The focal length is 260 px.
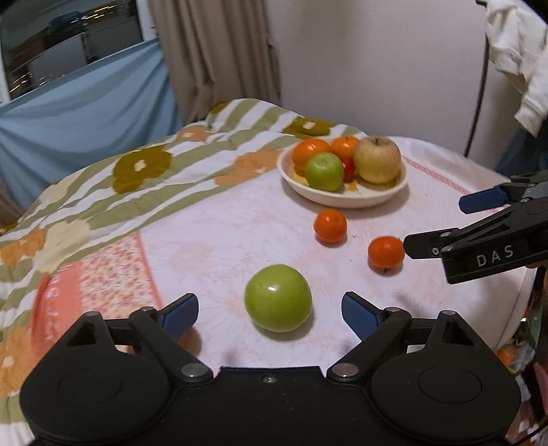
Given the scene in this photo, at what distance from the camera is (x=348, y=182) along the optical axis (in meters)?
0.36

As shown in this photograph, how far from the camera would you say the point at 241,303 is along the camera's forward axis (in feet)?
0.78

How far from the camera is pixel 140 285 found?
265 millimetres

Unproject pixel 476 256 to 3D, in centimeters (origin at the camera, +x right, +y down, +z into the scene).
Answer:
(10.3, 0.9, 9.6)

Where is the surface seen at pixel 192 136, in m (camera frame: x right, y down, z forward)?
(-0.349, -0.461, 1.054)

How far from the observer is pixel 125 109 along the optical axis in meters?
1.14

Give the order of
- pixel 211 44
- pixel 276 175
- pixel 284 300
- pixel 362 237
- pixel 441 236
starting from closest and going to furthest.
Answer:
pixel 441 236
pixel 284 300
pixel 362 237
pixel 276 175
pixel 211 44

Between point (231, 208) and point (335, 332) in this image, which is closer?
point (335, 332)

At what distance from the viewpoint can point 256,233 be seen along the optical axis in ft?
1.01

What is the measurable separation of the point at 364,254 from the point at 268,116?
1005mm

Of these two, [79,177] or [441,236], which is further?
[79,177]

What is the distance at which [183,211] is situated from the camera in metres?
0.36

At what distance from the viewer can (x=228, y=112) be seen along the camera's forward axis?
3.688ft

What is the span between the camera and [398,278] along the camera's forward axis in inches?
9.29

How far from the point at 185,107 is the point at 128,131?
0.36m

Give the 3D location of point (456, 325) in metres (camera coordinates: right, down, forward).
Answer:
(0.075, 0.035, 0.078)

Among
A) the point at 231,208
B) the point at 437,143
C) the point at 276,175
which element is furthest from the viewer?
the point at 437,143

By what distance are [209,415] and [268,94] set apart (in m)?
1.65

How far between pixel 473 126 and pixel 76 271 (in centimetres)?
98.1

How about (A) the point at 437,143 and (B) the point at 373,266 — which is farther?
(A) the point at 437,143

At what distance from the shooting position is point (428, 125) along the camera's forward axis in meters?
0.82

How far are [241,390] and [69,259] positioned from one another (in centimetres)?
79.6

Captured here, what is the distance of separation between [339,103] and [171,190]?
0.93m
